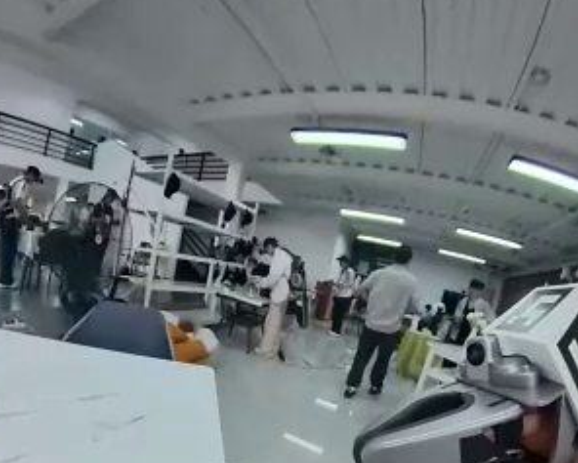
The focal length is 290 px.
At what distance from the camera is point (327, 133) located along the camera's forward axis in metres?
3.059

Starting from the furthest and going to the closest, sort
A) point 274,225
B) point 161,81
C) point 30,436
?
point 274,225 → point 161,81 → point 30,436

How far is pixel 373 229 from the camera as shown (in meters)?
5.767

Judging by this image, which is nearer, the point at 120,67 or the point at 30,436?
the point at 30,436

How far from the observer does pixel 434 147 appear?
11.855 feet

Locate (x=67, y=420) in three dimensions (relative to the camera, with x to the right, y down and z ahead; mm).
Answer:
(-372, 302, 334)

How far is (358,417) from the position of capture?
7.413ft

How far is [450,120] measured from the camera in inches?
105.88

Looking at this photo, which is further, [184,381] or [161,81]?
[161,81]

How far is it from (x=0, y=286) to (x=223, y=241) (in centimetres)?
314.9

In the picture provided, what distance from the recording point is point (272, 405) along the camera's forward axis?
2.101 meters

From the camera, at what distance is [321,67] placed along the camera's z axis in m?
2.677

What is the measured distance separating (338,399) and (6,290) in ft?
13.210

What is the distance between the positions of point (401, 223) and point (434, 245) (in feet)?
2.533

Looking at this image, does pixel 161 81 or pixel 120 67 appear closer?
pixel 120 67

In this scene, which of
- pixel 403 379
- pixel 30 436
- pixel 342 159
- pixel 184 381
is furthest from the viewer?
pixel 342 159

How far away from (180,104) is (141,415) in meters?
3.795

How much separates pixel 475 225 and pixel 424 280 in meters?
1.430

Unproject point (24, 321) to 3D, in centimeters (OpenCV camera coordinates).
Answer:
(-229.1, 63.8, 185.2)

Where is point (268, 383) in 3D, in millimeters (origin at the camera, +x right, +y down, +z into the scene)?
(-155, 1421, 2530)

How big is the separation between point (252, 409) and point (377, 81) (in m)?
2.989

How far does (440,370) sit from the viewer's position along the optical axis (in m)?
2.300

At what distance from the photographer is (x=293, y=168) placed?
5068 millimetres
